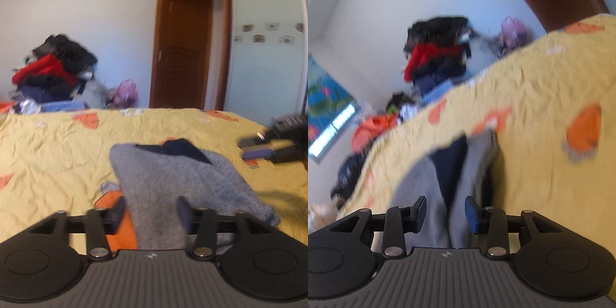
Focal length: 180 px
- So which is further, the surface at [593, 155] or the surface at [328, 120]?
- The surface at [328, 120]
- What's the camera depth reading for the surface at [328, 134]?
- ~6.3 ft
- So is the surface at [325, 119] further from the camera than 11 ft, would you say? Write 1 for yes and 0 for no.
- 0
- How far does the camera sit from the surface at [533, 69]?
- ~1.2 ft
